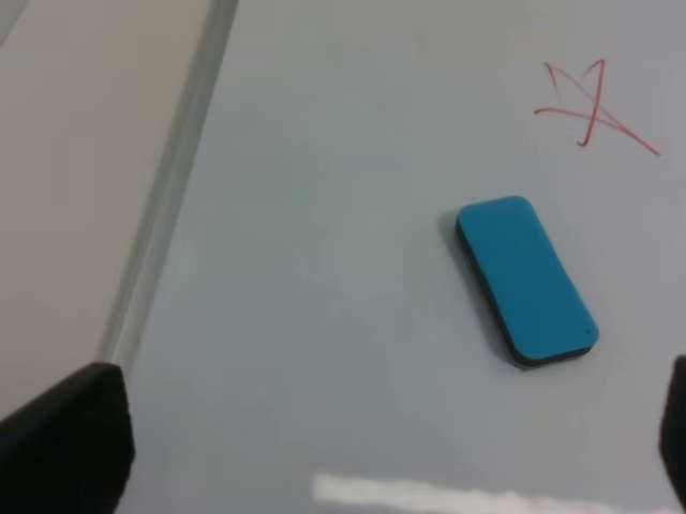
Query: distance camera the spot at pixel column 682, row 169
Give it in cm.
Result: Around 36.3 centimetres
Query: does the camera sit more than 20 centimetres from the spot at pixel column 286, row 361
Result: Yes
Query: If I'm looking through this camera, how far away is the spot at pixel column 512, row 246 (cm)?
Result: Around 33.2 centimetres
Query: Estimate the distance between the camera and the spot at pixel column 199, row 381. Give it in cm.
Result: Around 31.0 centimetres
Query: For the log: distance between the spot at pixel column 199, row 381 and the spot at pixel column 419, row 232 (cm)?
Result: Around 13.4 centimetres
Query: Out of the spot at pixel column 39, row 160 and the spot at pixel column 142, row 402, which one is the farther away?
Result: The spot at pixel column 39, row 160
